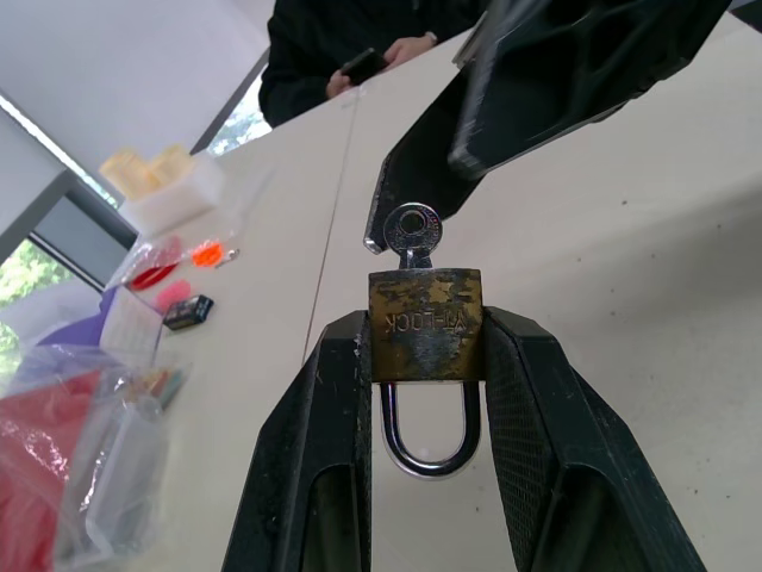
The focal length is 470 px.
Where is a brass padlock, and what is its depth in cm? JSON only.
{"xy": [424, 309], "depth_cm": 9.4}
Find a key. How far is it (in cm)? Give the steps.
Pixel: (413, 225)
Edges: (385, 235), (441, 235)
Span in pixels = 441 - 385 = 56 px
True span ≈ 1.3 cm
Distance = focal length * true span / span in pixels = 470 * 1.3 / 56 = 10.9 cm
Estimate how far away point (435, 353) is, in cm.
9.3
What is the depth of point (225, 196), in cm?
62.5
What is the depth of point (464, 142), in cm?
8.8
